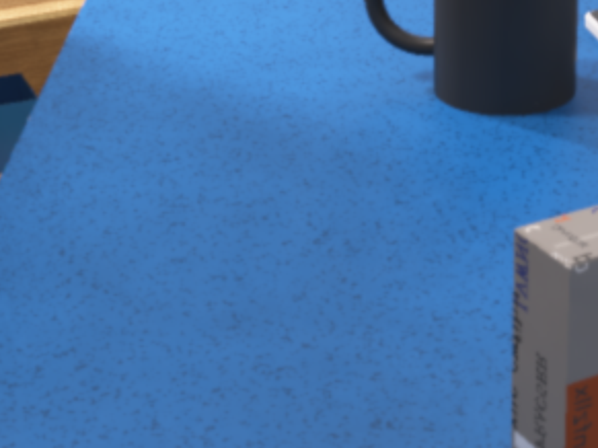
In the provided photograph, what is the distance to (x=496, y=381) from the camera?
0.546m

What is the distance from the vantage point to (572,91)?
76.7 cm

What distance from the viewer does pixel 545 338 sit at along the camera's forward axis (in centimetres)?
45.7

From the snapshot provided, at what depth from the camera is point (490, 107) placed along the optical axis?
0.753 m

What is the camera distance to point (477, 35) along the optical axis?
0.739 metres

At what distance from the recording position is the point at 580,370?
453mm

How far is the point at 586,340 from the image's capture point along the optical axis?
449 millimetres

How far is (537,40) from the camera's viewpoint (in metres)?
0.738
